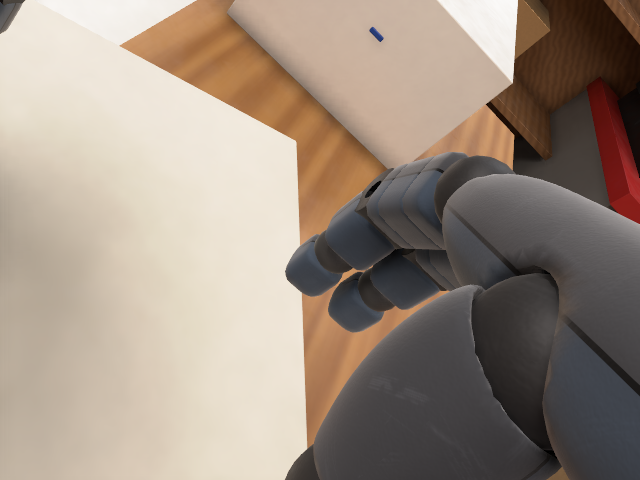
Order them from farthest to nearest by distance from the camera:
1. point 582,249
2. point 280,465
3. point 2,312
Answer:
point 280,465
point 2,312
point 582,249

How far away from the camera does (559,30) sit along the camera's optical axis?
211.7 centimetres

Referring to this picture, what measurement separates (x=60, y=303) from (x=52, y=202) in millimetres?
51

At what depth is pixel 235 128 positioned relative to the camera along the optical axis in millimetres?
377

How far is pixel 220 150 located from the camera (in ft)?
1.168

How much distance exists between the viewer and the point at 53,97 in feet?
0.959

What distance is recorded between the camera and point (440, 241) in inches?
5.06

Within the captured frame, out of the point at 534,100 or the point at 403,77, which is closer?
the point at 403,77

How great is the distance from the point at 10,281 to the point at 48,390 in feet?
0.159

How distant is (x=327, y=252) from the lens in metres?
0.169

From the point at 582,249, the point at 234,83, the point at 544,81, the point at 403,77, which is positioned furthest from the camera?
the point at 544,81

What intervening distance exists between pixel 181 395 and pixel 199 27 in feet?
1.948

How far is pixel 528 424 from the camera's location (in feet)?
0.224

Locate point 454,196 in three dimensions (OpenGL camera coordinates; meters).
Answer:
(0.026, 0.008, -0.108)

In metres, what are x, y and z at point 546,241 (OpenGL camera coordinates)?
(0.031, 0.000, -0.077)

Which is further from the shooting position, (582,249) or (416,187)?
(416,187)

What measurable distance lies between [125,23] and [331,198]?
318 millimetres

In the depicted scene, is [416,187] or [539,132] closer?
[416,187]

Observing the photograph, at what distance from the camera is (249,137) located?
0.382 m

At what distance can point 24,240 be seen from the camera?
244mm

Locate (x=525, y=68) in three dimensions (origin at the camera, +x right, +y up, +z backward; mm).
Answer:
(819, 683, -2233)

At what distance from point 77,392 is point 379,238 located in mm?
148

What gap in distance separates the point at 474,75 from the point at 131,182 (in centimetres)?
56.7
